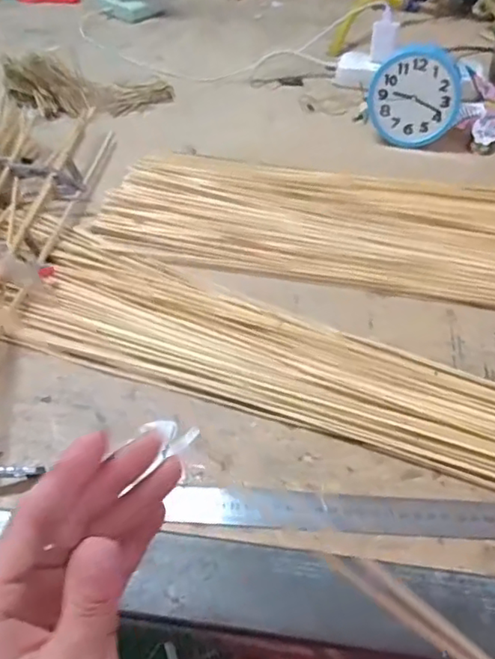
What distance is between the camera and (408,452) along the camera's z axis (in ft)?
1.433

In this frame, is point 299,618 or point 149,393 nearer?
point 299,618

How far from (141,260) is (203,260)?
0.065m

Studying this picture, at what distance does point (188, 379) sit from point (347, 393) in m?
0.136

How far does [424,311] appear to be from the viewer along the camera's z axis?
1.794 feet

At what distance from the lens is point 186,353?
52.2cm

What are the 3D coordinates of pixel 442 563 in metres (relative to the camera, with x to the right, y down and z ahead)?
(0.130, 0.156, 0.379)

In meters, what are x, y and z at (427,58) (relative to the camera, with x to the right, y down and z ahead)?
(0.225, -0.339, 0.725)

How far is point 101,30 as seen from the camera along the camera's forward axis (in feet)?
3.688

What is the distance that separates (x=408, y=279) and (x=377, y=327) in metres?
0.071

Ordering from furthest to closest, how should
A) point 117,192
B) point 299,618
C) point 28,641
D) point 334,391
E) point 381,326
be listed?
point 117,192
point 381,326
point 334,391
point 299,618
point 28,641

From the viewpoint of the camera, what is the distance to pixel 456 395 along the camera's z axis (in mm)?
463

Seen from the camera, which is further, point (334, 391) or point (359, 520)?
point (334, 391)

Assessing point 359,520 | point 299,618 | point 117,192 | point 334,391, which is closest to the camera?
point 299,618

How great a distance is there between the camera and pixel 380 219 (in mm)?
625

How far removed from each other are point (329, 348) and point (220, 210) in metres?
0.228

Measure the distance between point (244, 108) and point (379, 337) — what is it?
51.0cm

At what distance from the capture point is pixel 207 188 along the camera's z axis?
0.674 m

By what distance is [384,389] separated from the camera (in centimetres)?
47.4

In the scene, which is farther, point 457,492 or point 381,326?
point 381,326

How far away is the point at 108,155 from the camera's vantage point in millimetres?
797

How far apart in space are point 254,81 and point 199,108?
0.389 feet

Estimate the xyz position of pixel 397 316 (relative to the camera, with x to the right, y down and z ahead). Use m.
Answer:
(0.143, -0.012, 0.547)
